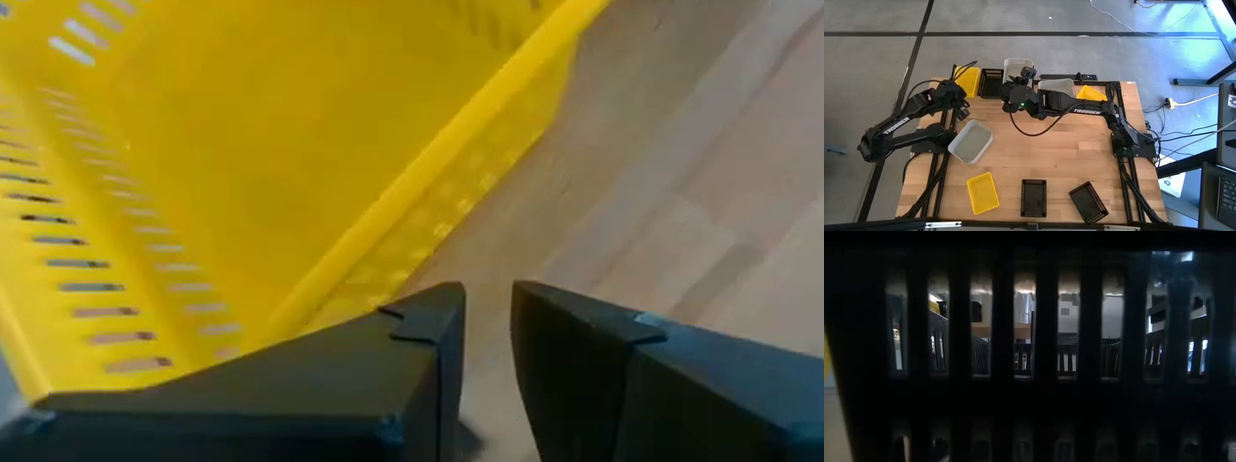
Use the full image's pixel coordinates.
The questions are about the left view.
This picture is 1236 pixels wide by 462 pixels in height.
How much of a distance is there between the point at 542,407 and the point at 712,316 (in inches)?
7.48

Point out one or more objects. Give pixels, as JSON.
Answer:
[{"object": "yellow basket", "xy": [253, 105]}]

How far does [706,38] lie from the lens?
0.267m

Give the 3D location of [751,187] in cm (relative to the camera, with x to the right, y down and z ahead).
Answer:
(15.5, -2.0, 24.5)

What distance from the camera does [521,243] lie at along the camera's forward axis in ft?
0.916

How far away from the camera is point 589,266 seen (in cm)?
26.5

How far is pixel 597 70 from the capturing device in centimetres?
28.4

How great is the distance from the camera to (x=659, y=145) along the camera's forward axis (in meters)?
0.265

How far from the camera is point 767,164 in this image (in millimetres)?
244

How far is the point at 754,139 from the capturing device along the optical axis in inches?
9.81

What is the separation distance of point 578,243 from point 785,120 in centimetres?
10.9

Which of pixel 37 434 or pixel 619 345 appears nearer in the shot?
pixel 37 434

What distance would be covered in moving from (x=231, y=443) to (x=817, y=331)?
26.2 centimetres

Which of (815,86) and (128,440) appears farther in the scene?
(815,86)

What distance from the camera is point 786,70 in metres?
0.250

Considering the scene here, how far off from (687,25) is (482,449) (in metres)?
0.233

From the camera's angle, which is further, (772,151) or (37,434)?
(772,151)

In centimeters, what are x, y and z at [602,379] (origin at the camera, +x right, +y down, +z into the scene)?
(2.3, 1.8, 6.7)
